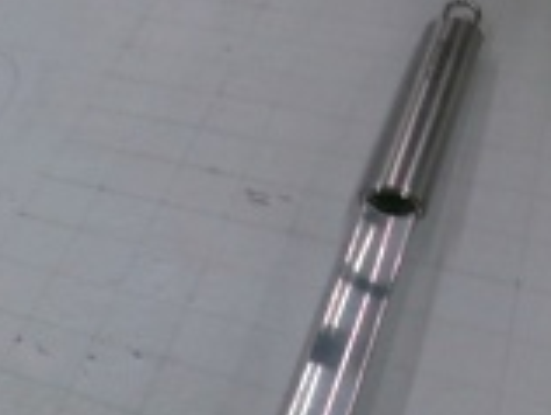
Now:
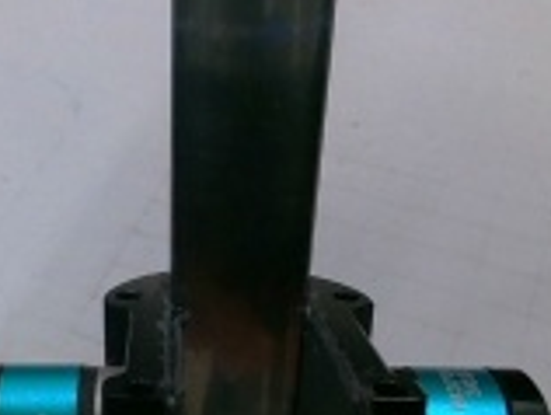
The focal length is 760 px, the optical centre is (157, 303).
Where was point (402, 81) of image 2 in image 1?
out of view
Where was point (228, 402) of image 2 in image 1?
moved
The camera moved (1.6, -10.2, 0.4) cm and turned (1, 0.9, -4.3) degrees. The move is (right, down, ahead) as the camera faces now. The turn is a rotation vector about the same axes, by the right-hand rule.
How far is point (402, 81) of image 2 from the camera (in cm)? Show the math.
Match in image 1: out of view, so can't triangulate
Estimated depth ~ 39.3 cm
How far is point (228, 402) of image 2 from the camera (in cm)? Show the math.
Match in image 1: it moved, so can't triangulate
Estimated depth ~ 8.5 cm
